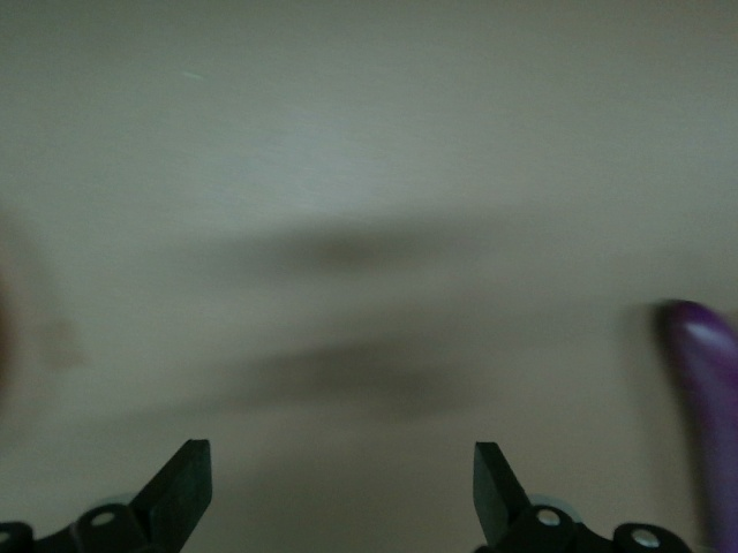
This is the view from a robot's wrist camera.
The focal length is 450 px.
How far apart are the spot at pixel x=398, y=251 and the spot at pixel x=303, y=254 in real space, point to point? Just about 5.5 centimeters.
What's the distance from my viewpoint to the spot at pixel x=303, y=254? It's 26.1 centimeters away.
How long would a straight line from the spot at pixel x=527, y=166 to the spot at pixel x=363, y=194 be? Straight line: 9.8 centimeters.
